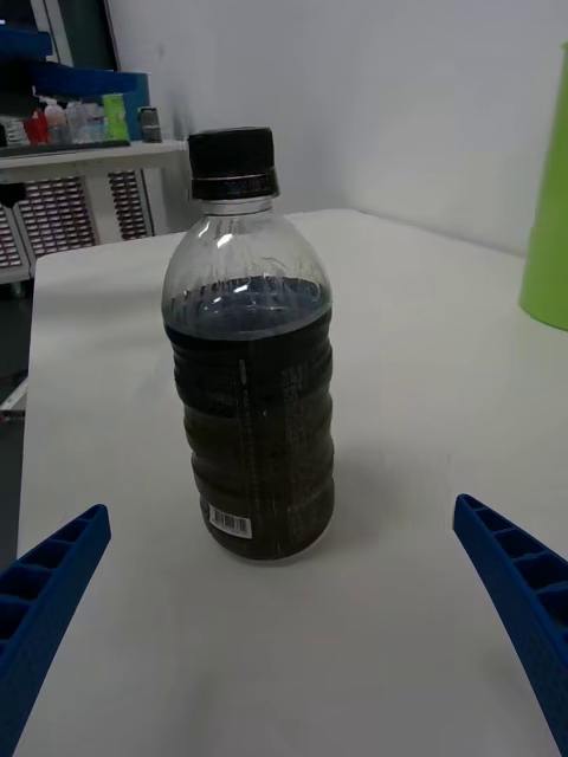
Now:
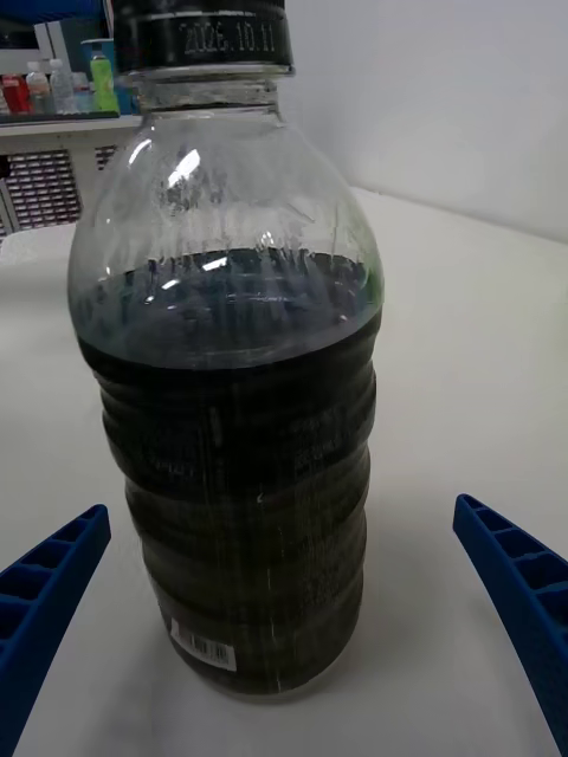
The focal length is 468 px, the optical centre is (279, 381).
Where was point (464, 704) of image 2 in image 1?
[397, 562]
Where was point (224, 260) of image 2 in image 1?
[245, 286]
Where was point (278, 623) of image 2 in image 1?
[277, 501]
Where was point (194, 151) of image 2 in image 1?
[230, 233]
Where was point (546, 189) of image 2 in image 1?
[507, 211]
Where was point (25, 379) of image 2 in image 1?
[78, 375]
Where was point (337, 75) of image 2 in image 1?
[329, 109]
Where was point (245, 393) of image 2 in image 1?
[256, 352]
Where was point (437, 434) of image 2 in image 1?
[397, 407]
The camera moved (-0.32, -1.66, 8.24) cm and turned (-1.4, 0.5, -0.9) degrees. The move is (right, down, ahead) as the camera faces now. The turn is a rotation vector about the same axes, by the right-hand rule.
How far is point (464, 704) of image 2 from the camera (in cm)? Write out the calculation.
Match in image 1: (397, 562)
Lens distortion: too large to triangulate
Estimated depth ≈ 13.8 cm
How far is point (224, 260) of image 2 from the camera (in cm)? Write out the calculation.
Match in image 1: (245, 286)
Lens distortion: small
With the camera's turn undone = (245, 286) rotated by (1.4, -0.5, 0.9) degrees = (242, 273)
Disparity in x = 242 - 224 = 18 px
Pixels from centre = 242 - 279 = -37 px
Depth = (focal length · move right - pixels from centre · move ahead) / disparity = (468 · (-0.32) - (-37) · 8.24) / 18 = (-149.76 - (-304.88)) / 18 = 155.12 / 18 = 8.6 cm
